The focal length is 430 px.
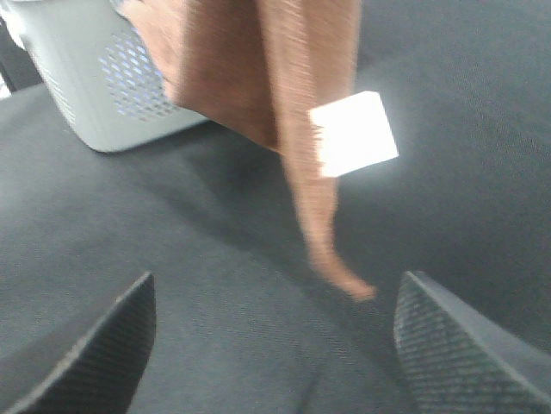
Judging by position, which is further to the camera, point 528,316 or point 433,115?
point 433,115

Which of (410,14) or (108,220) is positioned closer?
(108,220)

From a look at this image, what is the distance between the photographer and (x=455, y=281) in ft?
0.93

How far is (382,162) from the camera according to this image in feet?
1.14

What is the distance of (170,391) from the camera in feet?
0.82

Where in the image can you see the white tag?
(353, 133)

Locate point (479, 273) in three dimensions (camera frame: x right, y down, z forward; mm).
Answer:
(134, 53, 285)

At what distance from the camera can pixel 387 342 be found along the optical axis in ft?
0.85

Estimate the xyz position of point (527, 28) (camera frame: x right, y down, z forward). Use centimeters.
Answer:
(25.4, -16.4, 43.9)

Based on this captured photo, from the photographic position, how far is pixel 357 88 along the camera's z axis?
1.316 feet

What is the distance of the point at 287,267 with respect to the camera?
11.56 inches

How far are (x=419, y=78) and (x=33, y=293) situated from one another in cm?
36.3

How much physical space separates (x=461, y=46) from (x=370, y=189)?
20.5 cm

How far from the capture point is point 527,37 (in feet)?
1.41

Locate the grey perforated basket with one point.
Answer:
[95, 96]

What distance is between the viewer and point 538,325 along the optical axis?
0.862 ft

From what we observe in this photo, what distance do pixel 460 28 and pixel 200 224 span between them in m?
0.34

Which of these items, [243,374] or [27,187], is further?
[27,187]

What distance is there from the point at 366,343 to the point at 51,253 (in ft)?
0.74
